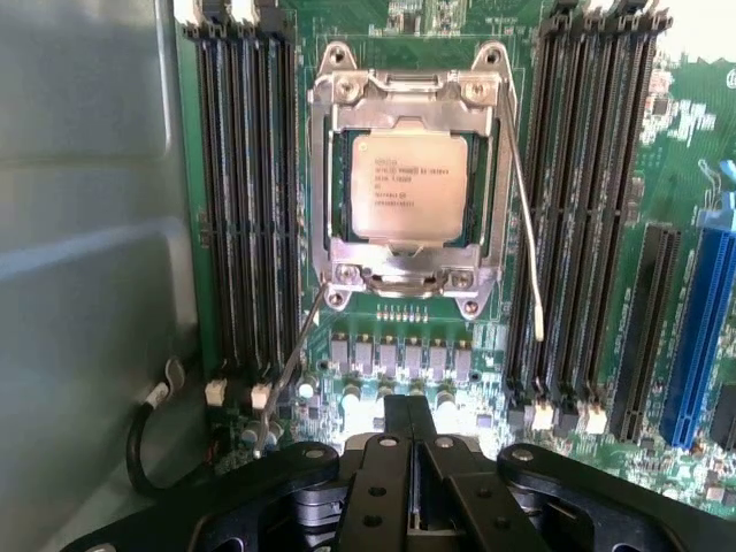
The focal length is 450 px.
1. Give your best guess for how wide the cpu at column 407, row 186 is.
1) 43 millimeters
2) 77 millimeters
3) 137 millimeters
1)
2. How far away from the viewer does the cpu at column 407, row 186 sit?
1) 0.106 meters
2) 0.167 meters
2)
